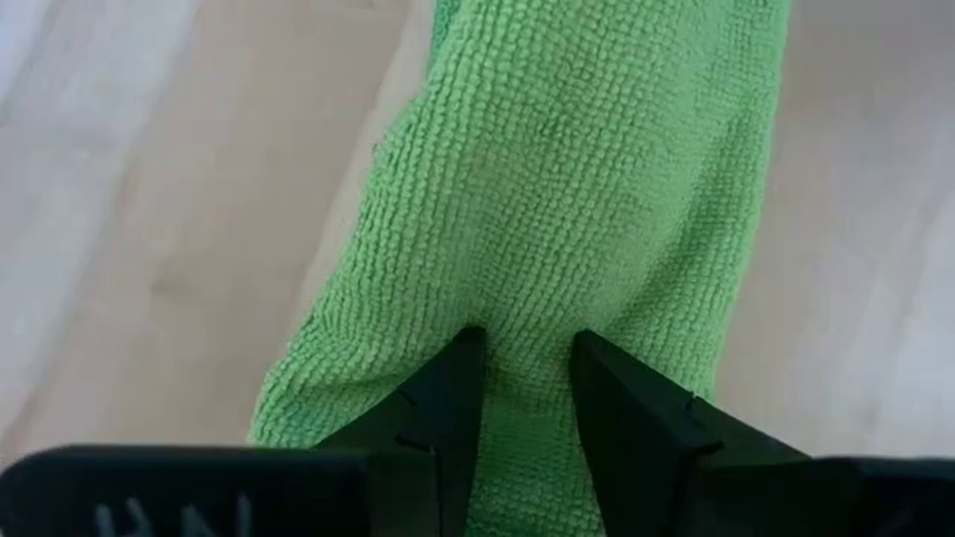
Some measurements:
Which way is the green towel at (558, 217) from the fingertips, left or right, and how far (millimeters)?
Roughly 6 millimeters to the right.

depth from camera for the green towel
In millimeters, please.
Looks like 98 millimeters.

